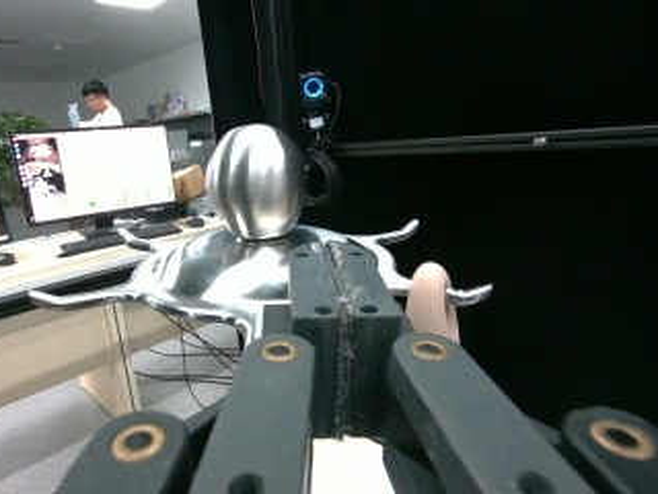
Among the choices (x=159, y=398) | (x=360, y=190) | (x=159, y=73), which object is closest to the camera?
(x=360, y=190)

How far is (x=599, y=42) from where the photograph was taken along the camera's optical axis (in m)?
0.90

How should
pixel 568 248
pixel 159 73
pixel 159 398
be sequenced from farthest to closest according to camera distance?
pixel 159 73
pixel 159 398
pixel 568 248

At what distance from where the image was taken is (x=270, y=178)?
0.434ft

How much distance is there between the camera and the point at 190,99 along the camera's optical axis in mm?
5075

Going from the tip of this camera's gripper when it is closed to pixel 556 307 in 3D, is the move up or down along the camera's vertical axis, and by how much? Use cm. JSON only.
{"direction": "down", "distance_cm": 13.0}

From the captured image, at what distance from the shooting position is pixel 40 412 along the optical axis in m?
1.76

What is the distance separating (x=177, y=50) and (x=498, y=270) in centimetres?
508.2

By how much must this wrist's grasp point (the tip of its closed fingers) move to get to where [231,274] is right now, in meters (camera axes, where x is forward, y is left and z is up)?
(0.004, 0.026, -0.001)

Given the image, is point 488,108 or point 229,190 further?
point 488,108

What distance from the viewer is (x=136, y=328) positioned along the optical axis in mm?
1571

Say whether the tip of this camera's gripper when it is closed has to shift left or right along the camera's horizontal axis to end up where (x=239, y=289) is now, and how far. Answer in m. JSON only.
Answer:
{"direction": "left", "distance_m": 0.022}

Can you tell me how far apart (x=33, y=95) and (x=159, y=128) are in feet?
15.55

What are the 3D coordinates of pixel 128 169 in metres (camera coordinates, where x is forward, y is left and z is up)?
(1.710, 0.802, 0.309)

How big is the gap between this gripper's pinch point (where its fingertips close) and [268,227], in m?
0.03

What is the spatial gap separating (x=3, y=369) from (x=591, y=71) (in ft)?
5.59

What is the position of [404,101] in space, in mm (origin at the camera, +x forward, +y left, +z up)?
(1173, -191, 375)

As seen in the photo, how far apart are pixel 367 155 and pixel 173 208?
1023mm

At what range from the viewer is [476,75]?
105.0 centimetres

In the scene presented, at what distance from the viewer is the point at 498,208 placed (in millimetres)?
1090

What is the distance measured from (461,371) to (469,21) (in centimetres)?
113.7

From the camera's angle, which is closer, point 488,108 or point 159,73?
point 488,108

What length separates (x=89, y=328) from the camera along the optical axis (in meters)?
1.45

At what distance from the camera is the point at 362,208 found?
132.5 centimetres

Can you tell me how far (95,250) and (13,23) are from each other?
3.99 m

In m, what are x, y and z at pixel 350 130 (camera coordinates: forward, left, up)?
(1.292, -0.059, 0.334)
